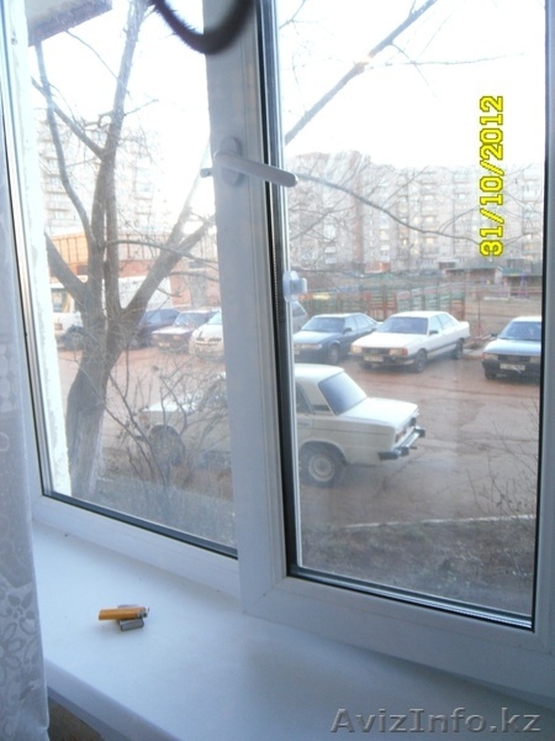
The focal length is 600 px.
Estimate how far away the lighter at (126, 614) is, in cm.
100.3
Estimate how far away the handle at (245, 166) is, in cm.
81.4
